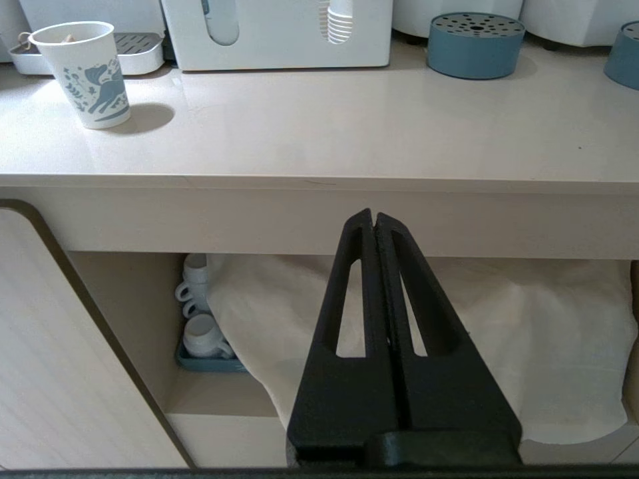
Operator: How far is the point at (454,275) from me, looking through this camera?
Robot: The depth of the point at (454,275) is 668 mm.
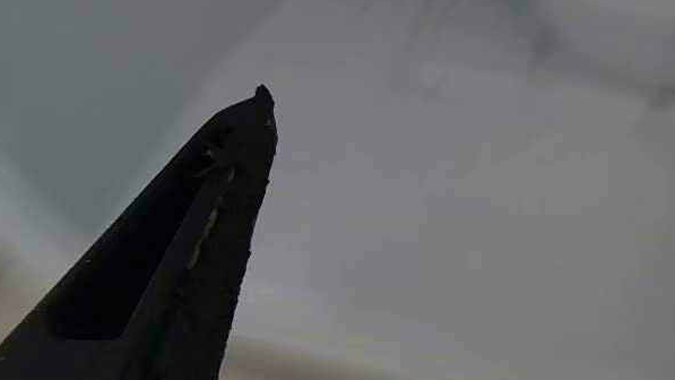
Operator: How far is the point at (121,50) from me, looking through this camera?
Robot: The depth of the point at (121,50) is 212 mm.
